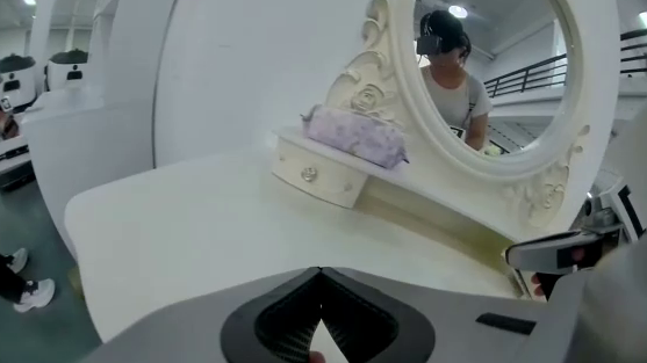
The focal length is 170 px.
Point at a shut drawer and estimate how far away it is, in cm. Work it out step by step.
Location: (318, 176)
Edge pixels: (275, 155), (359, 193)
Size in the image = √((359 - 275)² + (193 - 155)²) = 92 px
Physical size ≈ 16.1 cm
Depth = focal length × physical size / size in the image = 170 × 16.1 / 92 = 29.8 cm
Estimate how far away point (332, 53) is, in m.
0.321
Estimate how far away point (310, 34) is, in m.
0.323
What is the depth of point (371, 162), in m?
0.266
